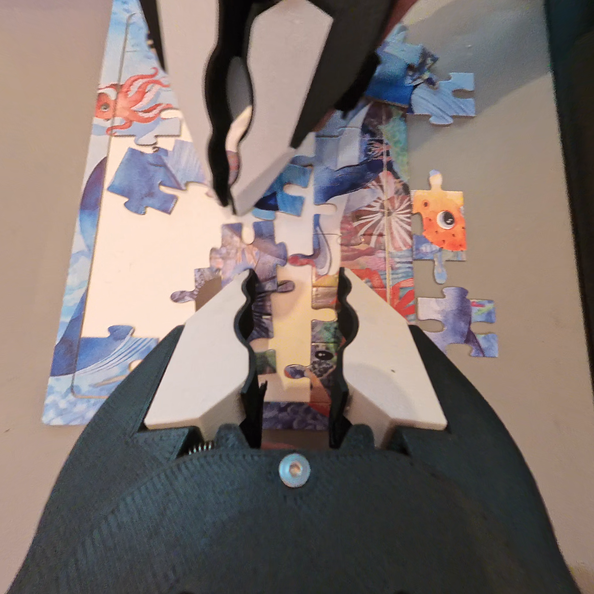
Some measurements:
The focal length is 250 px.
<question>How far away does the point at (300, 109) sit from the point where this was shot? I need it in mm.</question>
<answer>96 millimeters</answer>
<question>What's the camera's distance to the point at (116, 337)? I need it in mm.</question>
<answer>152 millimeters</answer>
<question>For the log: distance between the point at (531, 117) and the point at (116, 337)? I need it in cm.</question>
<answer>31.0 centimeters</answer>
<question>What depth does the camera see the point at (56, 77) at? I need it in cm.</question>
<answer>17.9 centimeters</answer>
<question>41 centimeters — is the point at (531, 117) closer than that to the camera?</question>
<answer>yes</answer>
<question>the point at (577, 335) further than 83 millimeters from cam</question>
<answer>yes</answer>
